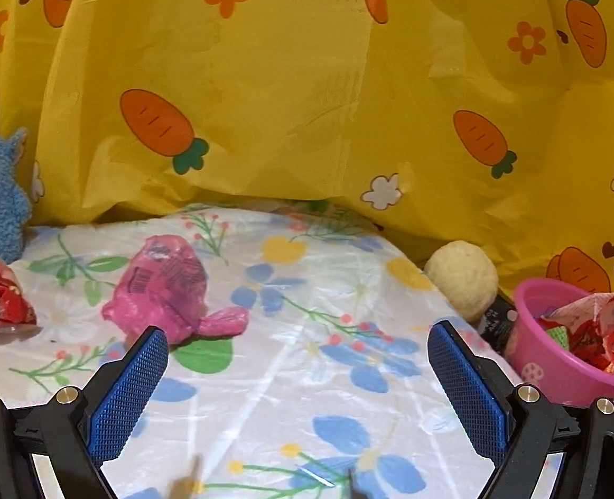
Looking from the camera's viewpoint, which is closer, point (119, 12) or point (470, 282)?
point (119, 12)

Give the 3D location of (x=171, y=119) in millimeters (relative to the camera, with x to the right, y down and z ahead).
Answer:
(-199, -192, 420)

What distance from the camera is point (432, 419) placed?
0.242 meters

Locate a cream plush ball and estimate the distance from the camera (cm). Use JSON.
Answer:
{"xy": [464, 275], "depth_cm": 46.7}

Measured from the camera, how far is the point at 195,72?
384mm

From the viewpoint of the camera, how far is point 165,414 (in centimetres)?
20.8

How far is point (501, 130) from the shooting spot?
0.488 metres

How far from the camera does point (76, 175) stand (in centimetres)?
32.9

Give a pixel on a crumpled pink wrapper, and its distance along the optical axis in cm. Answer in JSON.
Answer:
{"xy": [167, 290], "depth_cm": 25.5}

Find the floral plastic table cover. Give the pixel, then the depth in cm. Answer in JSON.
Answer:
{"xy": [302, 409], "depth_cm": 24.1}

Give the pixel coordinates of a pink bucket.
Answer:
(566, 367)

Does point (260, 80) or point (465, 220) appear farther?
point (465, 220)

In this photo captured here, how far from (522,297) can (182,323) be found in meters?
0.395

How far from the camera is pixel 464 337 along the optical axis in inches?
13.70

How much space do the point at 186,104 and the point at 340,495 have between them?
48.9 centimetres

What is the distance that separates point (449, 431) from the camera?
0.758 ft

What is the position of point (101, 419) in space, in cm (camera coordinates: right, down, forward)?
(-5.1, 4.3, 6.0)

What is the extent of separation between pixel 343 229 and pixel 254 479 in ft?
1.306

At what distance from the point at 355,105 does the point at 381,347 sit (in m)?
0.284

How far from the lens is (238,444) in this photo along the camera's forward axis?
7.91 inches

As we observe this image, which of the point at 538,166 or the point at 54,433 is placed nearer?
the point at 54,433

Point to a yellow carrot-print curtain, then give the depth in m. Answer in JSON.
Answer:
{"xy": [302, 88], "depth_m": 0.361}
